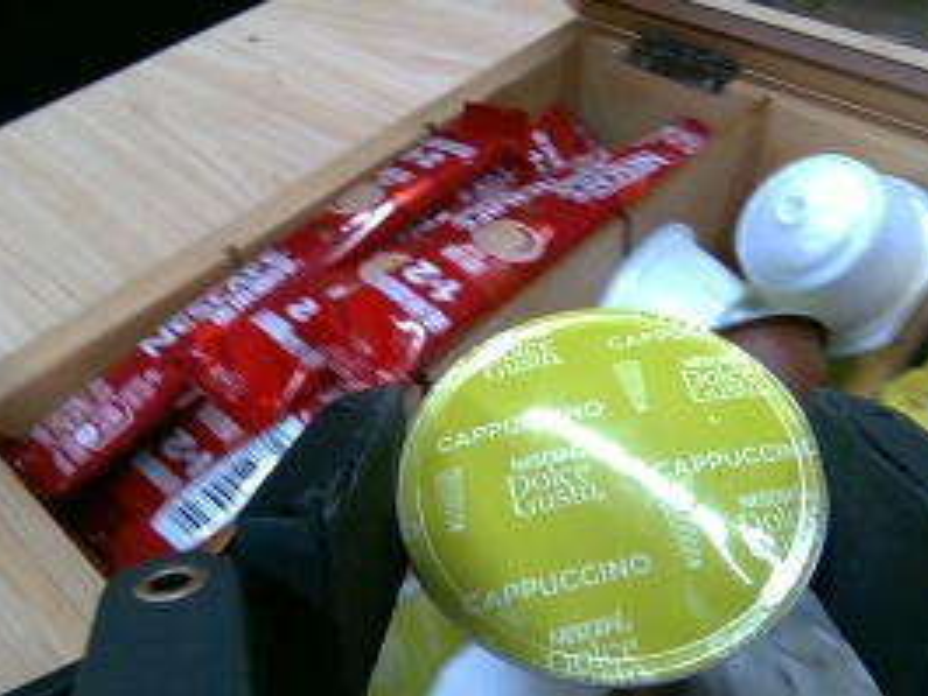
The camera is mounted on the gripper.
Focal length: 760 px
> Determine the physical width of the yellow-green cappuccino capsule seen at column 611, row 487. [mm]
47
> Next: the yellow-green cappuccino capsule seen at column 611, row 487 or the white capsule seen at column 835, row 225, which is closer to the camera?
yellow-green cappuccino capsule
